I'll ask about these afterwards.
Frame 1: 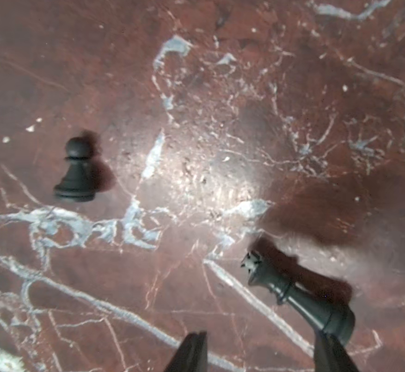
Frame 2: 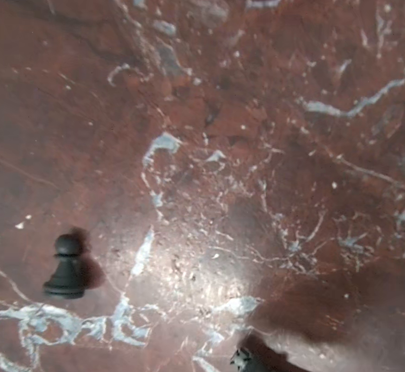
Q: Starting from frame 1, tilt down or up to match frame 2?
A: up
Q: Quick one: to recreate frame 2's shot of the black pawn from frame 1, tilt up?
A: yes
